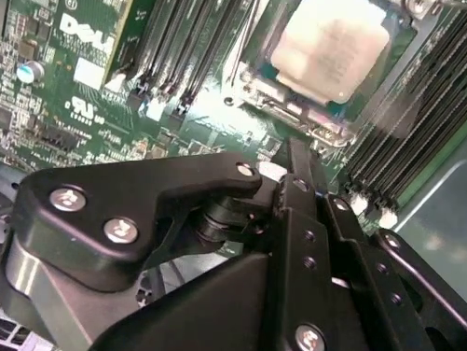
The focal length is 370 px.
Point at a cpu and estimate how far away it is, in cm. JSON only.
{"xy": [333, 43], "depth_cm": 16.6}
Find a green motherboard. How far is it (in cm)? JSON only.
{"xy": [11, 52], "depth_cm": 17.8}
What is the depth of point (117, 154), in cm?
20.6
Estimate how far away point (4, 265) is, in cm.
7.5
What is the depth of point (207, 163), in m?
0.107
